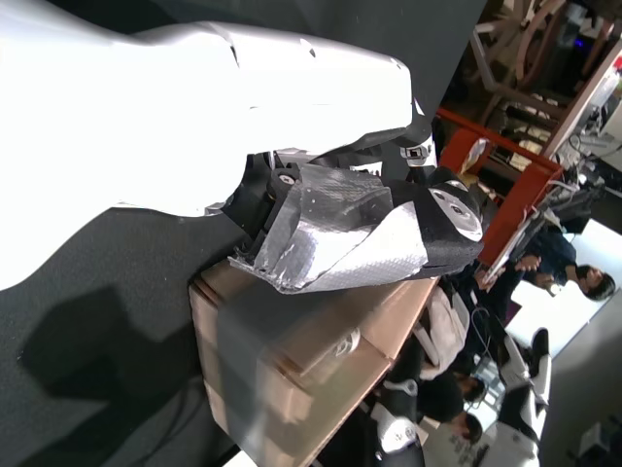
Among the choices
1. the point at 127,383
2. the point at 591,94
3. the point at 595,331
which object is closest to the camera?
the point at 127,383

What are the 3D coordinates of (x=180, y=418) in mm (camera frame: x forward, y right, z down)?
(378, -130, 183)

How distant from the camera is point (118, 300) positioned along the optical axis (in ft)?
0.737

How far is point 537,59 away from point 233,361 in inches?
90.99

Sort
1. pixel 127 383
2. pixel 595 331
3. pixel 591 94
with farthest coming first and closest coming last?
pixel 595 331, pixel 591 94, pixel 127 383

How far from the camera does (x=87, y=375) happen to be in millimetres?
241

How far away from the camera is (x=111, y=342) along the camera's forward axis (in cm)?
24.1

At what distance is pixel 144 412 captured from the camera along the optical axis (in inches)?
12.50

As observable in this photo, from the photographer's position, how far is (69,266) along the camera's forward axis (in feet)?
0.614

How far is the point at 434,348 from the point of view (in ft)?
6.018

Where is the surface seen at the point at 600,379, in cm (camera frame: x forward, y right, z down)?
(484.2, 361.0, 186.0)

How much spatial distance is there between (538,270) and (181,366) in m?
3.124

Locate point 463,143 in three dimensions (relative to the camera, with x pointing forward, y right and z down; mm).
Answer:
(1548, 600, -353)

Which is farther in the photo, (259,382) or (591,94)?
(591,94)

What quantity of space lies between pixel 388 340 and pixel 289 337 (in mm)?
310

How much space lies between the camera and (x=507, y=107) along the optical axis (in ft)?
10.667

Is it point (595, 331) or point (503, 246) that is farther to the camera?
point (595, 331)

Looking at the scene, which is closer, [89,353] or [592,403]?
[89,353]

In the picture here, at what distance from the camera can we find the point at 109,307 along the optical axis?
0.223m

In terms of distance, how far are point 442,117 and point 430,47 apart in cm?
139.1

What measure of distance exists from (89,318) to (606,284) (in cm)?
359.0

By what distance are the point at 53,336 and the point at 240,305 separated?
101mm

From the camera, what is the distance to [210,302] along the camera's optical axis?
0.816 ft
